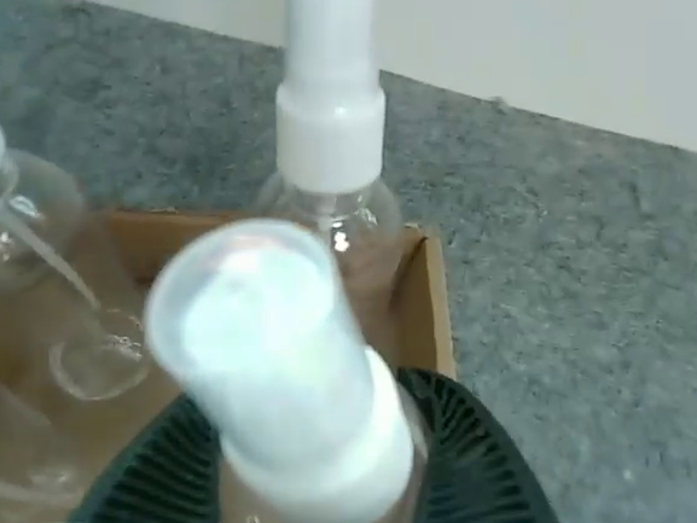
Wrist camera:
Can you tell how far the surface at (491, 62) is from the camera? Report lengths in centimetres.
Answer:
27.7 centimetres
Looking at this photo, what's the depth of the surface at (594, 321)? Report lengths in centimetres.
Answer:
22.8 centimetres
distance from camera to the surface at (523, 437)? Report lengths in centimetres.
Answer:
20.0 centimetres
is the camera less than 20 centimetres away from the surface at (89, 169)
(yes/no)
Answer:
no
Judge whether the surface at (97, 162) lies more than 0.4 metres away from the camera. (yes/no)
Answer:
no
